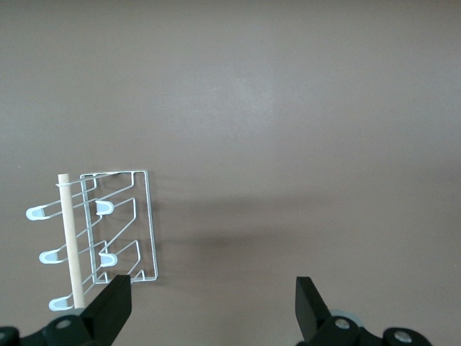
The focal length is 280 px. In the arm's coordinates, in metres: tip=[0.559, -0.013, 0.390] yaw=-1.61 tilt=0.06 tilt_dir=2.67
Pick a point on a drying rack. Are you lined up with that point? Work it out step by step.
Drying rack: pixel (99, 208)
Going straight down, the gripper lands at: (232, 179)
Offset right in the picture ≈ -0.191 m
Offset up in the picture ≈ -0.016 m
Picture right, in the arm's axes = (cos(yaw), sin(yaw)) = (cos(-1.61), sin(-1.61)) = (-0.039, -0.999)
Picture up, in the arm's axes = (-sin(yaw), cos(yaw)) = (0.999, -0.039)
Move = offset right · picture right + offset up · picture up = -0.191 · (-0.039, -0.999) + (-0.016) · (0.999, -0.039) = (-0.009, 0.191) m
Goal = tip + move = (0.559, -0.013) + (-0.009, 0.191) = (0.550, 0.178) m
Length of the move = √((-0.009)² + 0.191²) = 0.191 m
Lined up (within 0.02 m)? 0.191 ≥ 0.02, so no
